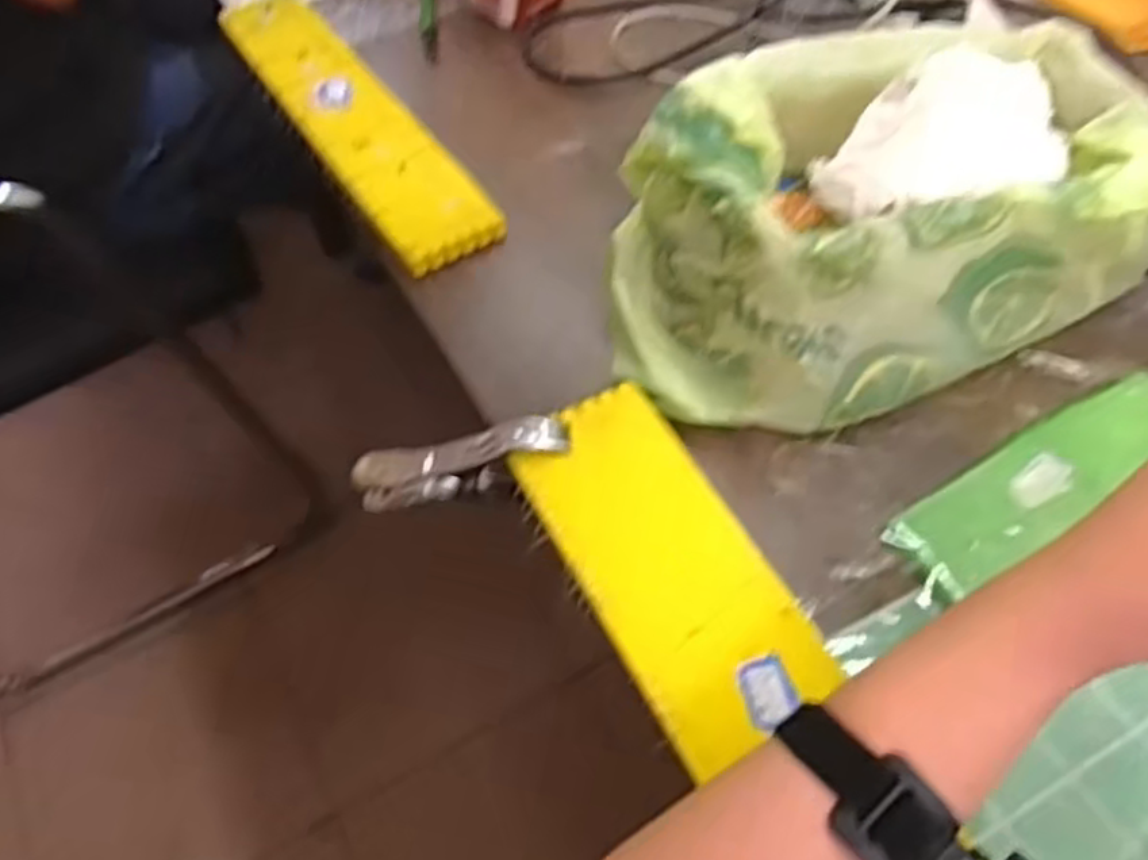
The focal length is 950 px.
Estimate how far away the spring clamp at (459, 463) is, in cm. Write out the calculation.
Opposite edges: (352, 488), (568, 439)
Real size ≈ 12.0 cm
Size in pixels = sqrt((568 - 352)^2 + (488 - 439)^2) = 221 px
Depth = focal length * real size / size in pixels = 950 * 12.0 / 221 = 51.6 cm
